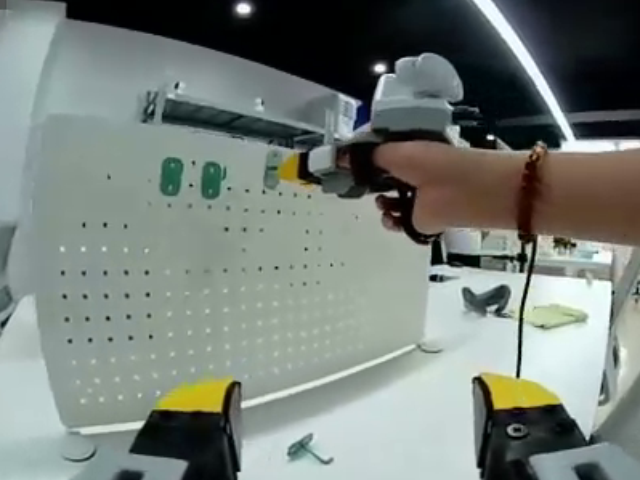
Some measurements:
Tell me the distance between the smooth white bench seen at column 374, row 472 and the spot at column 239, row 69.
~339.1 cm
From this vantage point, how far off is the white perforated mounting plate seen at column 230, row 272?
~42.6 cm
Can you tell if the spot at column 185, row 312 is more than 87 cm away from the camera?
nope
